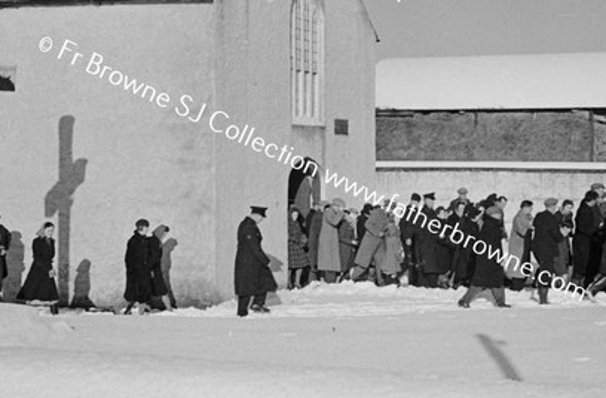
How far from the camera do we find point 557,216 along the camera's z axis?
1801cm

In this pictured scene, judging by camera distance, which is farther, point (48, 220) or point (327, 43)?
point (327, 43)

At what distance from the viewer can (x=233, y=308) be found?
17813 mm

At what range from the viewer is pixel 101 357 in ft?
27.3

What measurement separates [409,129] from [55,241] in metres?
22.8

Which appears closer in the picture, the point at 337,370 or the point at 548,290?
the point at 337,370

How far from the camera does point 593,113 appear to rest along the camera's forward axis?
3820 cm

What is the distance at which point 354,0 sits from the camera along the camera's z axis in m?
23.9

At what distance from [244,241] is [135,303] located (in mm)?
2984

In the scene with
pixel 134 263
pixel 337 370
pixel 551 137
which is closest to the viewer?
pixel 337 370

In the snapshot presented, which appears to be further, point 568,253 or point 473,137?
point 473,137

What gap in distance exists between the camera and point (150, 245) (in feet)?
55.3

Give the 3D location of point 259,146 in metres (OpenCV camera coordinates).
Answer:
(-0.73, -0.88, 19.77)

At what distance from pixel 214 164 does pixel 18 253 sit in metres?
3.54

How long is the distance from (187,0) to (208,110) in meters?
1.72

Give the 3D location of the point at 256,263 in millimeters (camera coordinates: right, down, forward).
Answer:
(-642, 886, 16288)

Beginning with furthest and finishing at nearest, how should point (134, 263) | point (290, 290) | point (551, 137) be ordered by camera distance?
point (551, 137) > point (290, 290) > point (134, 263)

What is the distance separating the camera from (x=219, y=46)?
59.9 ft

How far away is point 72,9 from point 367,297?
661 cm

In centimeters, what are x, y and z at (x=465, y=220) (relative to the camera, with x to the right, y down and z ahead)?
(254, 34, 1848)

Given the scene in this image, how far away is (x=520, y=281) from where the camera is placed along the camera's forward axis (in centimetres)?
1964

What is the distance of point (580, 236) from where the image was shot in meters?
18.6

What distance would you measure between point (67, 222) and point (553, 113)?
23.7 meters
